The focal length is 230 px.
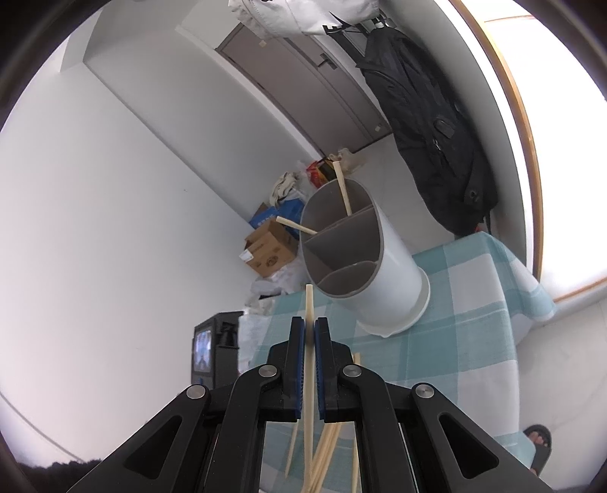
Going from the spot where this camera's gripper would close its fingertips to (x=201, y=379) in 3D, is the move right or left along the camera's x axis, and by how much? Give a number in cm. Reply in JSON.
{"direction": "left", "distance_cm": 11.7}

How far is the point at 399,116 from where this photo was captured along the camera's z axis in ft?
1.011

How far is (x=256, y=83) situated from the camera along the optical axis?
1.889 m

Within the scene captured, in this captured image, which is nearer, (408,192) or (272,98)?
(408,192)

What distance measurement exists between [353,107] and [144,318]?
2400mm

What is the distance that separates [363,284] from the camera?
245 mm

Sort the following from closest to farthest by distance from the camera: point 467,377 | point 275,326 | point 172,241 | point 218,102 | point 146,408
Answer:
point 467,377 → point 275,326 → point 146,408 → point 172,241 → point 218,102

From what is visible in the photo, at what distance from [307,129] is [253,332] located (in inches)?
84.44

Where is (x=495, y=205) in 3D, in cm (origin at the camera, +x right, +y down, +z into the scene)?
(40.7, -12.7, 39.1)

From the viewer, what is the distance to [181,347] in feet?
3.102

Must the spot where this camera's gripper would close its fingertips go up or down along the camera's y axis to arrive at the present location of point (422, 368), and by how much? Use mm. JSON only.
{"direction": "down", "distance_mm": 80}

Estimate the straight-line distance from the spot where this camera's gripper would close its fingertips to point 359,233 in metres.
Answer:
0.153

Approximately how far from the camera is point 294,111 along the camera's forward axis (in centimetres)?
210.5

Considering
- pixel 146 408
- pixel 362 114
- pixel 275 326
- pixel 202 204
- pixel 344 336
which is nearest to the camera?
pixel 344 336

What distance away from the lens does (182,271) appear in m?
1.068

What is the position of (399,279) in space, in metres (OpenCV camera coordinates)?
(0.091, 0.017, 0.233)

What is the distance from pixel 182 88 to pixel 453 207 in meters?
2.069

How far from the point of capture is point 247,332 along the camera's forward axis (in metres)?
1.044

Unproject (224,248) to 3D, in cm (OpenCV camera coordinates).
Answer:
(-51.1, -8.4, 129.6)

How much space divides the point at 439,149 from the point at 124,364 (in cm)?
127.1

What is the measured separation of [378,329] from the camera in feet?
0.903

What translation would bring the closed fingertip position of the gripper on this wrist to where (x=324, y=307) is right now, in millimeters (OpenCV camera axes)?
(21, 43, 277)

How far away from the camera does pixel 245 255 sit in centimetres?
127.2

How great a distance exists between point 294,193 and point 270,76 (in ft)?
4.949

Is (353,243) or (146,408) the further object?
(146,408)

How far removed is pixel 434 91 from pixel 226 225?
129.9cm

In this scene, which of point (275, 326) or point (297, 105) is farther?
point (297, 105)
